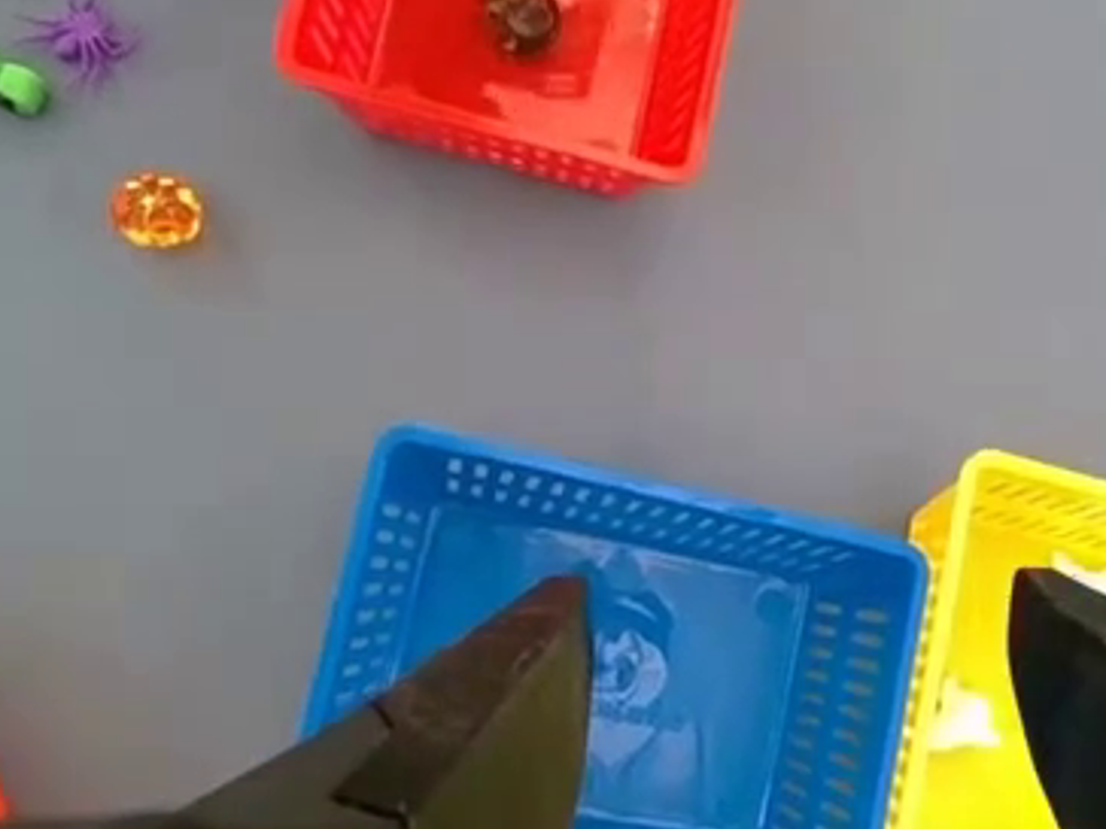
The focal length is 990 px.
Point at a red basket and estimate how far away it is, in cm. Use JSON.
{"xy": [590, 116], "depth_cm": 32.1}
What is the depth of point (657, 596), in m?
0.31
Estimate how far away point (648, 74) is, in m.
0.33
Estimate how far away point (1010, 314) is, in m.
0.35
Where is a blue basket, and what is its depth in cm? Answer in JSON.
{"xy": [752, 608], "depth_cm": 31.8}
